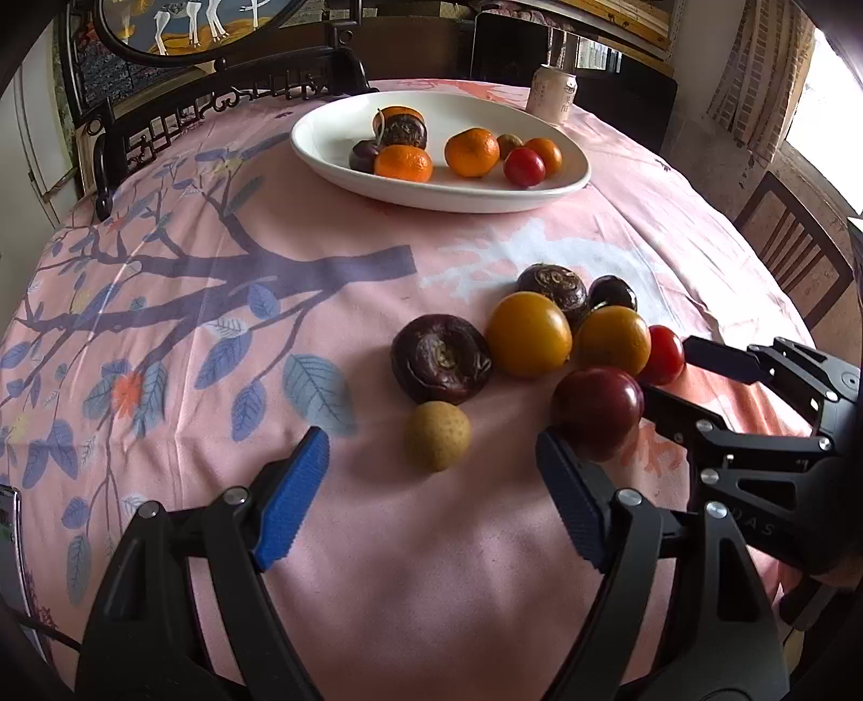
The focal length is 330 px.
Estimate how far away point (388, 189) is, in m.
0.17
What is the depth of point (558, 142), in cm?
26.8
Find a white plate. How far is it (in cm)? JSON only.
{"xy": [324, 137], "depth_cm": 24.7}
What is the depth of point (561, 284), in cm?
15.6
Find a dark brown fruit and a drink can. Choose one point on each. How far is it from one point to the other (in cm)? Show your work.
Dark brown fruit: pixel (438, 356), depth ~ 13.0 cm
Drink can: pixel (553, 86), depth ~ 33.5 cm
Gap across the image ~ 39.6 cm
Depth gap = 33.5 - 13.0 = 20.5 cm
Distance = sqrt(gap across the image**2 + depth gap**2) = sqrt(39.6**2 + 20.5**2) = 44.6 cm
